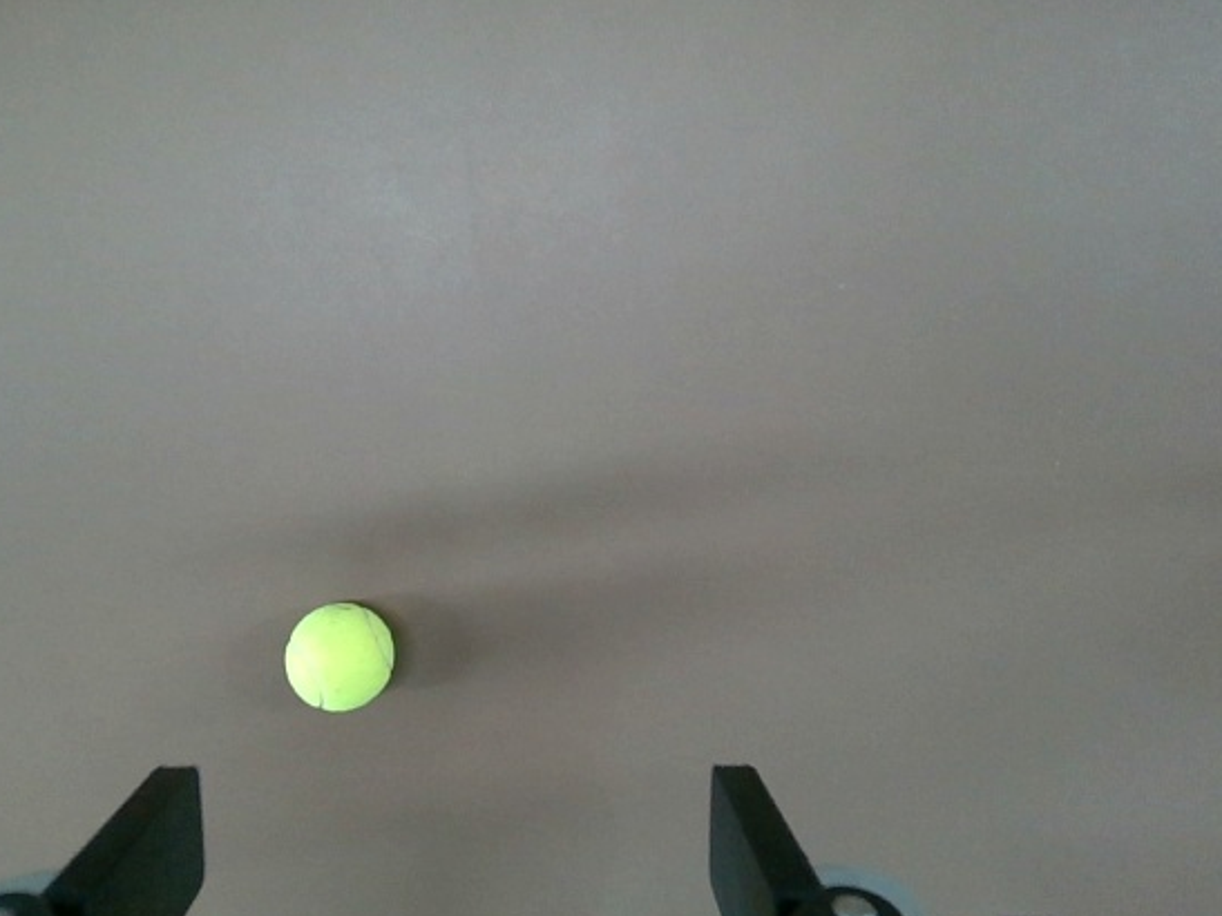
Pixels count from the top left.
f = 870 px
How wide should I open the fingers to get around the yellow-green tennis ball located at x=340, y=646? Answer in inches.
approximately 2.5 inches
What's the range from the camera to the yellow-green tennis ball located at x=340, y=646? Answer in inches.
approximately 20.5 inches
